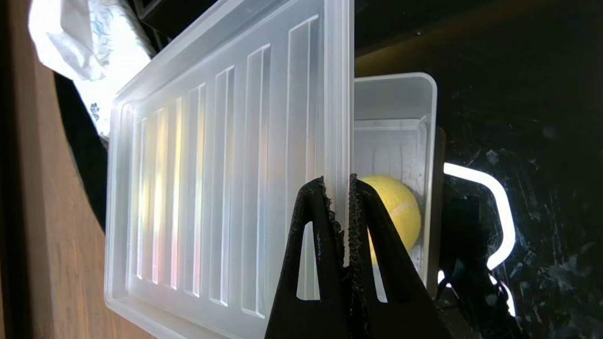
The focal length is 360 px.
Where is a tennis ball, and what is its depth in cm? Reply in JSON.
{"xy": [396, 194], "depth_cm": 24.3}
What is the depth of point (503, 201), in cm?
26.5
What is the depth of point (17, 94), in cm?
123.2
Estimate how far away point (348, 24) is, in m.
0.126
